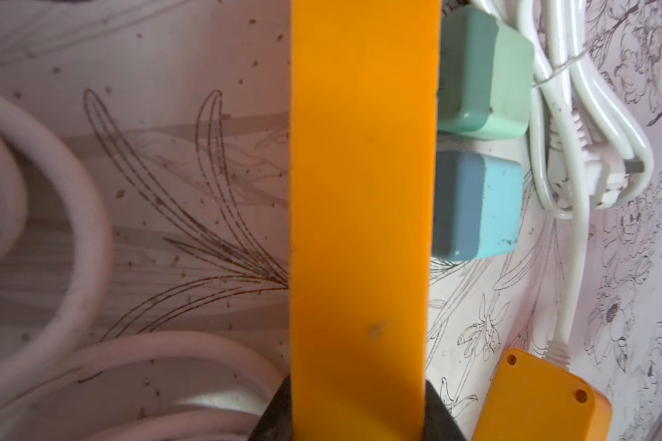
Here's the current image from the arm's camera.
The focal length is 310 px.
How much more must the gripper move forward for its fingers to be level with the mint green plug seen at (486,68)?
5.8 centimetres
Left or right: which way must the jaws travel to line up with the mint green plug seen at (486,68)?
right
